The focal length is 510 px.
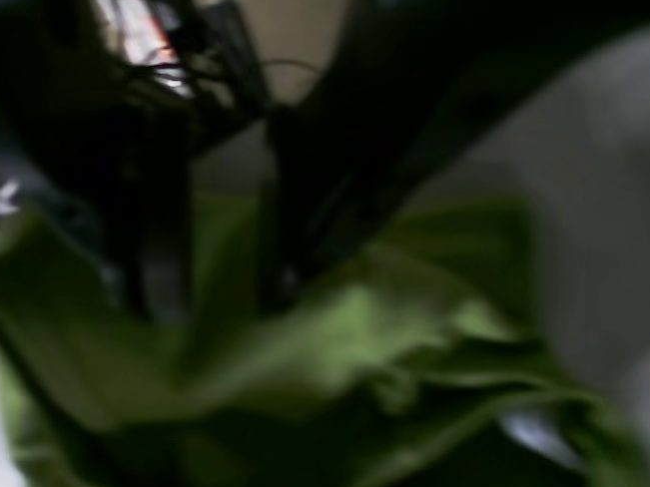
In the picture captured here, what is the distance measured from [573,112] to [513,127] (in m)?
0.019

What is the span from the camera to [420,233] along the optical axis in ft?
0.661

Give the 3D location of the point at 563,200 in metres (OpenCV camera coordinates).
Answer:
(0.085, -0.016, 0.215)

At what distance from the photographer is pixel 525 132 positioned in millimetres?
211

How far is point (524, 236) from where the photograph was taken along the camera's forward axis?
20.8cm

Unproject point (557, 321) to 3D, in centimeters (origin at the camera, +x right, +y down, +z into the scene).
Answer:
(8.4, 2.9, 21.9)

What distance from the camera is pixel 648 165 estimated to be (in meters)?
0.216

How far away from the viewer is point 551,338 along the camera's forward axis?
22.0 centimetres

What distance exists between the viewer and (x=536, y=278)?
0.704ft

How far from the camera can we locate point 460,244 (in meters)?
0.204

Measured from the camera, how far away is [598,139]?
214 millimetres

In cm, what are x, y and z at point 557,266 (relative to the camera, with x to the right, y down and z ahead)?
(8.4, 0.9, 21.8)

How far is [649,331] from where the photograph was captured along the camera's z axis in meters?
0.222
